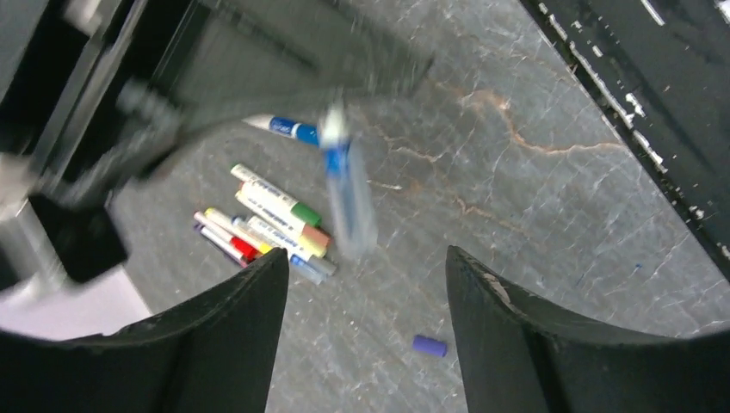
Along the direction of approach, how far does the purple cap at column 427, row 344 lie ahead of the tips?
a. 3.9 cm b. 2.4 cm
a
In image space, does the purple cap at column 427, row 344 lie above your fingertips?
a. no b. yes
a
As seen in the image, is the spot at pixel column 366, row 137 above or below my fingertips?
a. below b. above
b
